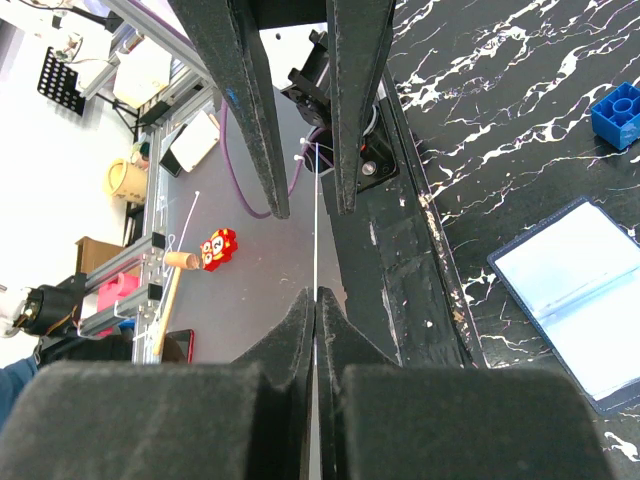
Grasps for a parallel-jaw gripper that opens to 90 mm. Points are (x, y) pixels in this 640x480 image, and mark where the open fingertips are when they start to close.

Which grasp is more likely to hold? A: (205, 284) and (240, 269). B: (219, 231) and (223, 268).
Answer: B

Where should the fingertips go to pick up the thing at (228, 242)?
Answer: [[216, 275], [227, 225]]

